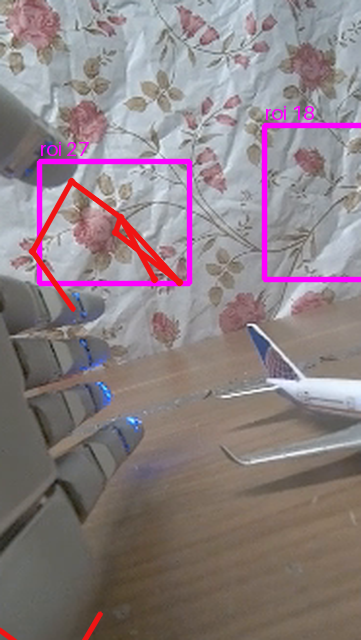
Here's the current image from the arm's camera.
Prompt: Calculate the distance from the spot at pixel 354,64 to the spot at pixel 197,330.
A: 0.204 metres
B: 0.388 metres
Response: B

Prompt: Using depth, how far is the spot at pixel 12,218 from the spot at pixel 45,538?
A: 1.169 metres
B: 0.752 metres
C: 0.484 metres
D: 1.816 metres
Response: C

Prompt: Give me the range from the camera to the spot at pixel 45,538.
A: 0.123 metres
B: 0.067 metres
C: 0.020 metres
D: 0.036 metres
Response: B

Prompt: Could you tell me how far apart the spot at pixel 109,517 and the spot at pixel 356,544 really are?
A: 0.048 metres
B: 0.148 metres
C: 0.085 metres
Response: C

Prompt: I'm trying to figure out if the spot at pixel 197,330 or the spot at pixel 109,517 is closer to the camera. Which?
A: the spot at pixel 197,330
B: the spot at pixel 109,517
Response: B

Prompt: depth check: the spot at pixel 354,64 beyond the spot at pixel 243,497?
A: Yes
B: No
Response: A

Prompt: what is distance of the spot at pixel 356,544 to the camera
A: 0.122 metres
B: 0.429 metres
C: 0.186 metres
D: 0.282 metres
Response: A

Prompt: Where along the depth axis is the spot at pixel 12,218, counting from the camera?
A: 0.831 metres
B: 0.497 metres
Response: B

